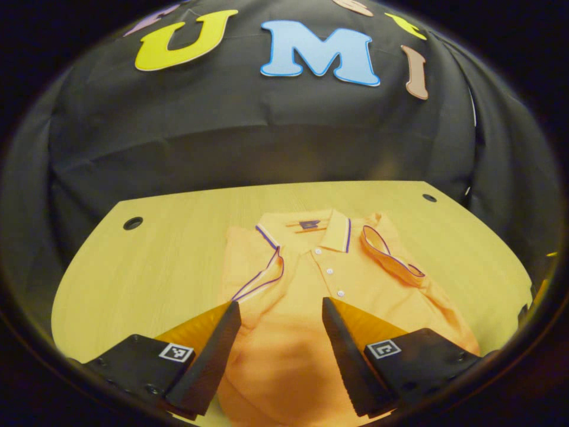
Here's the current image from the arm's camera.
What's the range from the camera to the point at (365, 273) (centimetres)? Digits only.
24.9
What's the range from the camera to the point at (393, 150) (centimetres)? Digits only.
55.4
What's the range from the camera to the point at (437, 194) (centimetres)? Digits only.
53.5
